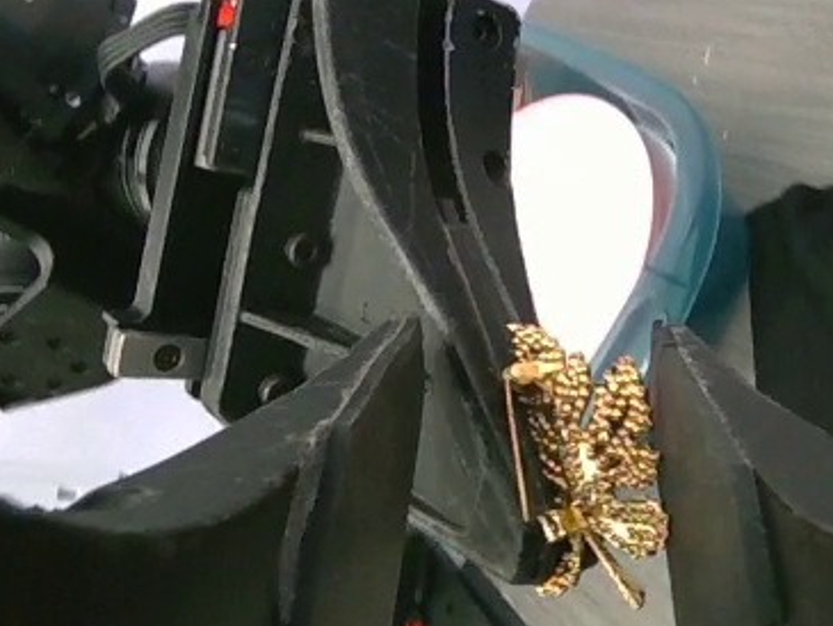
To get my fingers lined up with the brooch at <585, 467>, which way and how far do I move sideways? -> right: 0.9 cm
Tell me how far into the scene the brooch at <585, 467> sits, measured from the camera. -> 13.7 cm
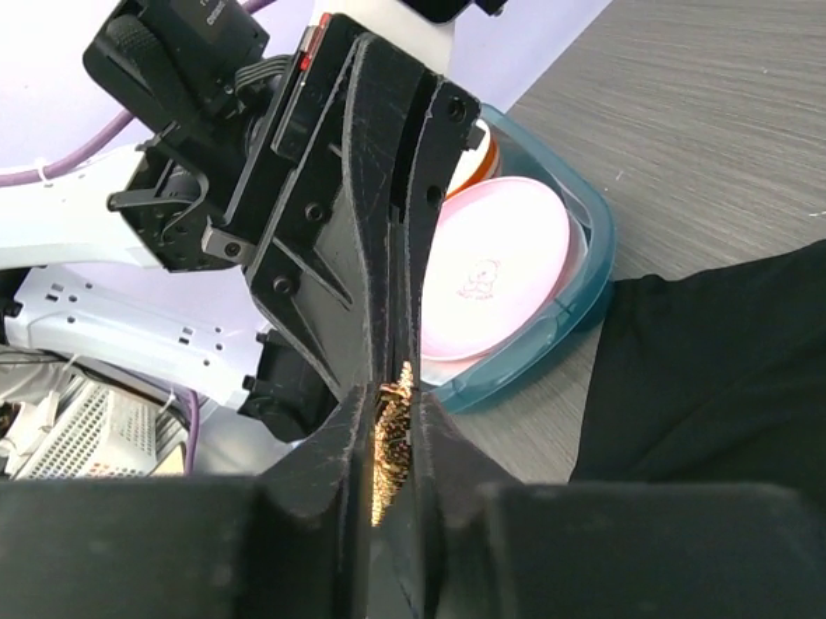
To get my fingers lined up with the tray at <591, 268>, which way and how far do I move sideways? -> right: 13.8 cm
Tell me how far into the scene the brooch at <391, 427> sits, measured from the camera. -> 14.8 cm
